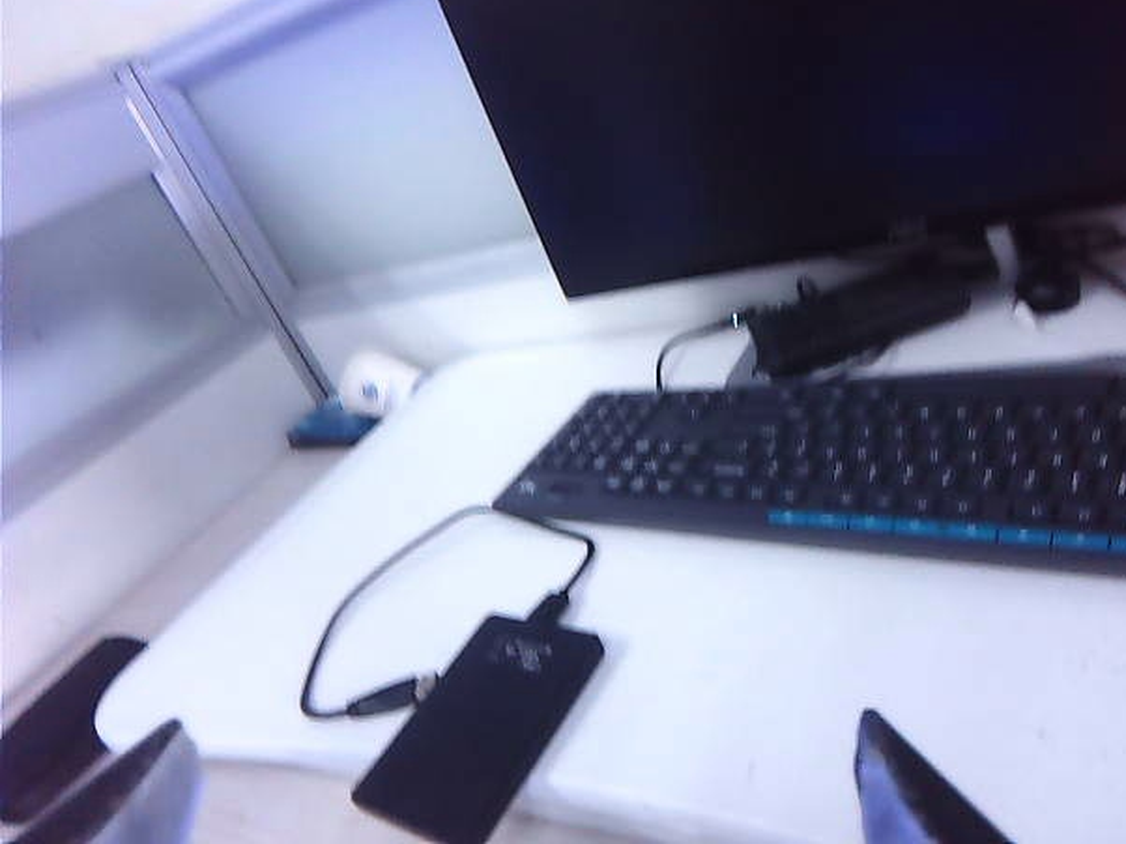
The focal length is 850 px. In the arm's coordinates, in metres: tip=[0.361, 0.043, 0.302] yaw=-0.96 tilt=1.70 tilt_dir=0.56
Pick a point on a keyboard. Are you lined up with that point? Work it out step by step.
Keyboard: at (1067, 470)
Spot straight below the gripper: below the image
Error right in the image ≈ 0.163 m
Error up in the image ≈ 0.285 m
Image right, in the arm's axes = (cos(yaw), sin(yaw)) = (cos(-0.96), sin(-0.96)) = (0.574, -0.819)
Image up, in the arm's axes = (-sin(yaw), cos(yaw)) = (0.819, 0.574)
Move = error right * image right + error up * image up = 0.163 * (0.574, -0.819) + 0.285 * (0.819, 0.574) = (0.327, 0.030) m
New position = tip + move = (0.361, 0.043) + (0.327, 0.030) = (0.688, 0.073) m
Distance to move = sqrt(0.327^2 + 0.030^2) = 0.328 m
Lined up (within 0.02 m)? 0.328 >= 0.02, so no
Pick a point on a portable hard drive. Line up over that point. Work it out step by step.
Portable hard drive: at (446, 779)
Spot straight below the gripper: below the image
Error right in the image ≈ -0.152 m
Error up in the image ≈ 0.215 m
Image right, in the arm's axes = (cos(yaw), sin(yaw)) = (cos(-0.96), sin(-0.96)) = (0.574, -0.819)
Image up, in the arm's axes = (-sin(yaw), cos(yaw)) = (0.819, 0.574)
Move = error right * image right + error up * image up = -0.152 * (0.574, -0.819) + 0.215 * (0.819, 0.574) = (0.089, 0.248) m
New position = tip + move = (0.361, 0.043) + (0.089, 0.248) = (0.450, 0.291) m
Distance to move = sqrt(0.089^2 + 0.248^2) = 0.263 m
Lined up to begin with (within 0.02 m)? 0.263 >= 0.02, so no
